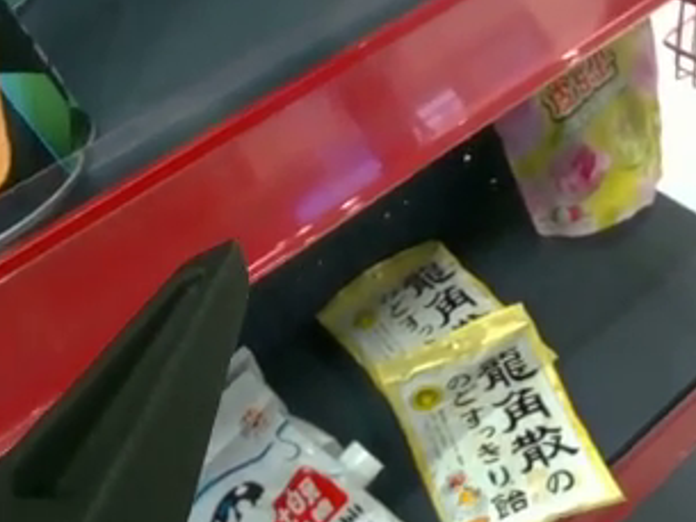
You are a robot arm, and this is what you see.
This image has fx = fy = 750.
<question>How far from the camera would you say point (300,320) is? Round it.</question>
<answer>~71 cm.</answer>
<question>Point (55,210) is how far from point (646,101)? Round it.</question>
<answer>~58 cm.</answer>
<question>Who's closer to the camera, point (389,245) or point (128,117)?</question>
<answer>Point (128,117).</answer>
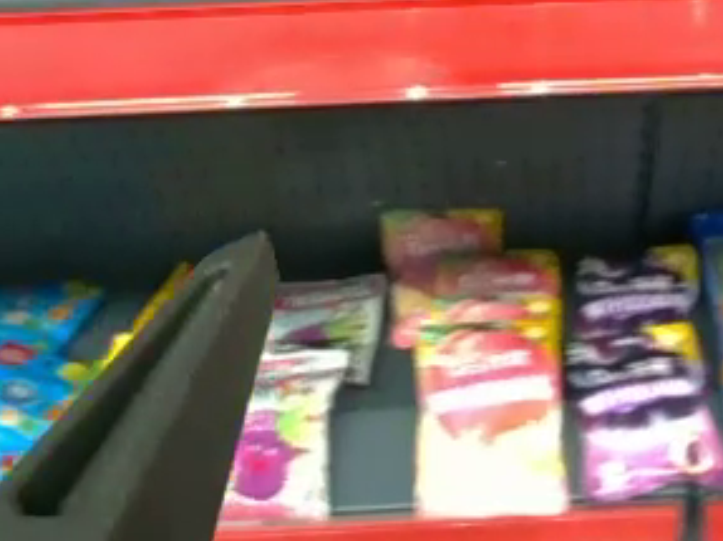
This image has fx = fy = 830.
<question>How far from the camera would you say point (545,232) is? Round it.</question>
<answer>~81 cm.</answer>
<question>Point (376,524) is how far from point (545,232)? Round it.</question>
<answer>~33 cm.</answer>
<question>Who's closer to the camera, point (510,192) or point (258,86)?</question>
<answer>Point (258,86).</answer>
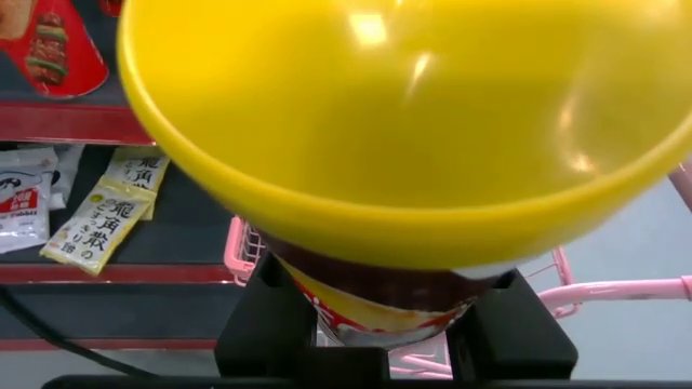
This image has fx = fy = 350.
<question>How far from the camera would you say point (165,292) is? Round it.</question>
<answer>~107 cm.</answer>
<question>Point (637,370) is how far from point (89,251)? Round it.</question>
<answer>~159 cm.</answer>
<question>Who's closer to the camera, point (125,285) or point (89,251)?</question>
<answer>Point (89,251).</answer>
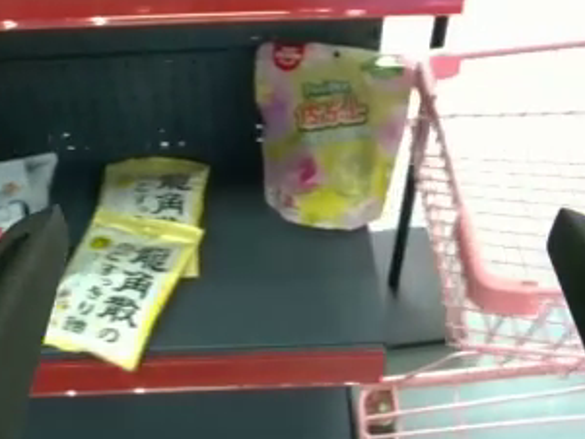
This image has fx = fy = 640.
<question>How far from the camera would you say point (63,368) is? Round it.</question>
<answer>~65 cm.</answer>
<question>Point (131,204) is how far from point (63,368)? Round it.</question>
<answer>~22 cm.</answer>
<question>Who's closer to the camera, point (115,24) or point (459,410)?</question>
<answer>Point (115,24).</answer>
